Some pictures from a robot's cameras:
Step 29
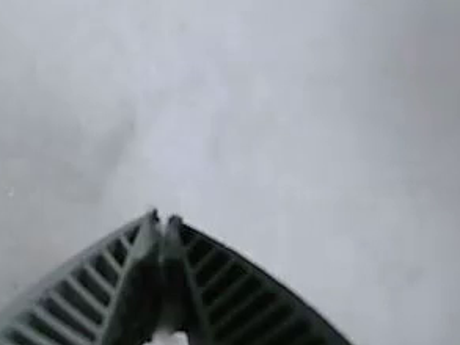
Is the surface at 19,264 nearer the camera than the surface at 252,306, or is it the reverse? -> the surface at 252,306
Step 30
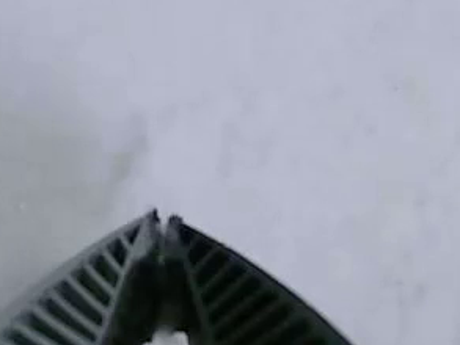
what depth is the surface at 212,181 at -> 15.0 cm
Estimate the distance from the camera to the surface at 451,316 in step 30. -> 15.6 cm
